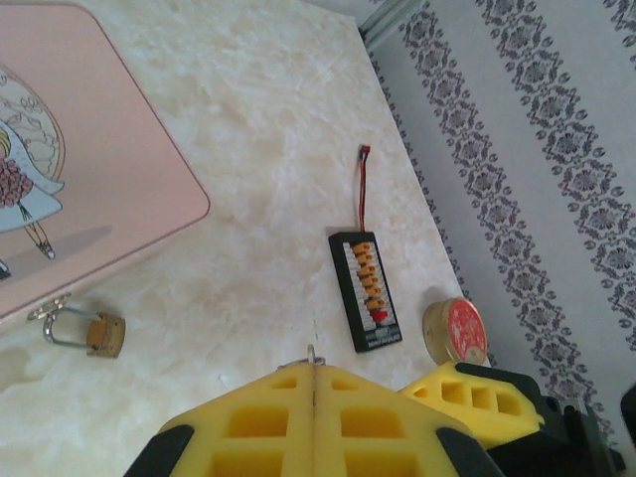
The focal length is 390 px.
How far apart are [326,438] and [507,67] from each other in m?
0.700

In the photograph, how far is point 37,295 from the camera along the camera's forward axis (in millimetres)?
203

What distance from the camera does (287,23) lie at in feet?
1.874

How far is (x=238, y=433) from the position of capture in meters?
0.072

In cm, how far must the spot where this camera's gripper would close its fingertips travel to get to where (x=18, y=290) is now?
18.4

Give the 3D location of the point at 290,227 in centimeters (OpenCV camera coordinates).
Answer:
(-2.4, -1.7, 44.8)

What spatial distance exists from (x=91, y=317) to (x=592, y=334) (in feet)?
2.149

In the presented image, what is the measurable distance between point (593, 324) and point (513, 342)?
12.5 cm

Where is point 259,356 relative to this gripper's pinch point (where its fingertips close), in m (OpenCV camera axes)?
(-0.050, 0.074, 0.276)

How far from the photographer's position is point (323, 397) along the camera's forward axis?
74 mm

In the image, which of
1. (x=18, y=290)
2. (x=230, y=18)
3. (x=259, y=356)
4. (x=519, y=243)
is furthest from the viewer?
(x=519, y=243)

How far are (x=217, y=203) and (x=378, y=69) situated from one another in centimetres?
53.7

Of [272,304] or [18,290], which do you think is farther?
[272,304]

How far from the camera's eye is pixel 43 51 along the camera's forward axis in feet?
0.804

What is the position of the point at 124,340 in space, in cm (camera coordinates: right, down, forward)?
(-14.5, 7.6, 30.1)

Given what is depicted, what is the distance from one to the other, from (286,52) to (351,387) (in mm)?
555

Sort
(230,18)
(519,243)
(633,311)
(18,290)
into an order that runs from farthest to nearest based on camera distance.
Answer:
(519,243)
(633,311)
(230,18)
(18,290)

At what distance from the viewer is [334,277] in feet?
1.526

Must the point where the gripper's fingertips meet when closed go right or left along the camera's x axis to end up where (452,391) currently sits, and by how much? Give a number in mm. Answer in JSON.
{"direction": "right", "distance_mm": 62}

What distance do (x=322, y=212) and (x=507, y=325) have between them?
407mm

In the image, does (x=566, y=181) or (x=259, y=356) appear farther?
(x=566, y=181)

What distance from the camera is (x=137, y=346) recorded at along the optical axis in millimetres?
305

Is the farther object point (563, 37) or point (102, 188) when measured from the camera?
point (563, 37)

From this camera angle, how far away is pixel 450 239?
2.347 ft

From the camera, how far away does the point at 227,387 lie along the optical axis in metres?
0.340

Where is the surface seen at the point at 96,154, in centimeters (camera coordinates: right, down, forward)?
(-13.6, -5.5, 24.6)

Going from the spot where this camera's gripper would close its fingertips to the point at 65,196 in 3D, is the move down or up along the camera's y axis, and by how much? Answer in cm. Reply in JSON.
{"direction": "up", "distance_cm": 6.1}
